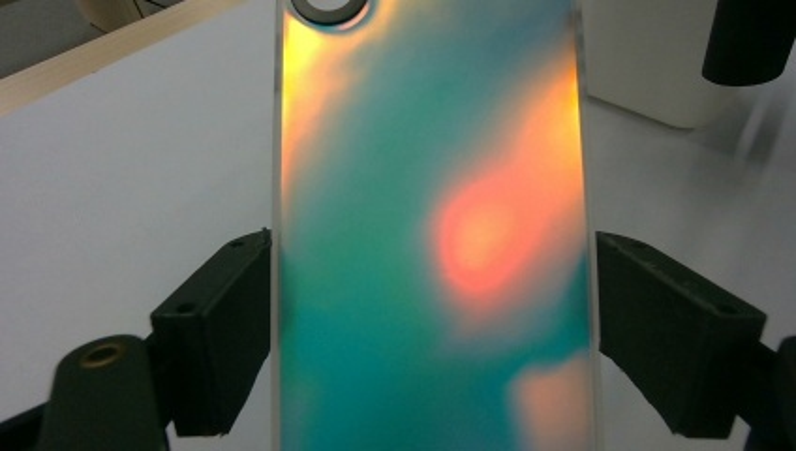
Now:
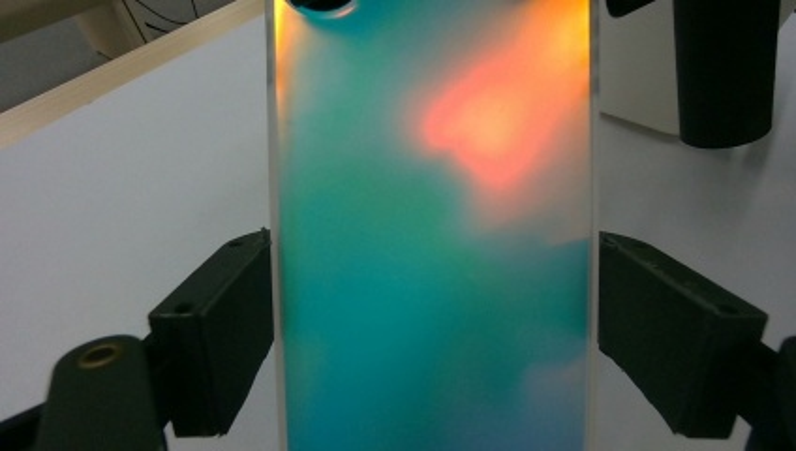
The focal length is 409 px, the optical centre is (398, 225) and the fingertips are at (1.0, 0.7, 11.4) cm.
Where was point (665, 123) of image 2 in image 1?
[669, 114]
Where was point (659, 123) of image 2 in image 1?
[663, 114]
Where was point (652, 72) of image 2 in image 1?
[659, 62]
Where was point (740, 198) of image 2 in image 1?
[743, 192]
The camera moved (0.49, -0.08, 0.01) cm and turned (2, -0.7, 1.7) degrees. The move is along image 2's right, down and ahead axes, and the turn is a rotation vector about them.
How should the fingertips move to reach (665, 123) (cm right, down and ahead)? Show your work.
Match in image 1: (669, 114)
Lens distortion: small
Corrected for the turn = (669, 114) rotated by (-2, 0.7, -1.7) degrees = (671, 120)
Disparity in x = 671 - 665 = 6 px, too small to triangulate
Depth by eye ≈ 24.6 cm
Right of the camera ≈ 16.3 cm
Down from the camera ≈ -6.3 cm
From the fingertips = (right, down, depth) - fingertips = (16.3, -6.3, 24.6) - (1.0, 0.7, 11.4) = (15.3, -7.0, 13.2) cm
Between the fingers? no
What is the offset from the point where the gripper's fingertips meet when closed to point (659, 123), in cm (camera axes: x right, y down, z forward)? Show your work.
Match in image 1: (663, 114)
Lens distortion: small
Corrected for the turn = (663, 114) rotated by (-2, 0.7, -1.7) degrees = (664, 121)
Disparity in x = 664 - 659 = 5 px, too small to triangulate
Depth by eye ≈ 24.7 cm
Right of the camera ≈ 16.0 cm
Down from the camera ≈ -6.3 cm
From the fingertips = (right, down, depth) - fingertips = (16.0, -6.3, 24.7) - (1.0, 0.7, 11.4) = (15.0, -7.0, 13.3) cm
Between the fingers? no
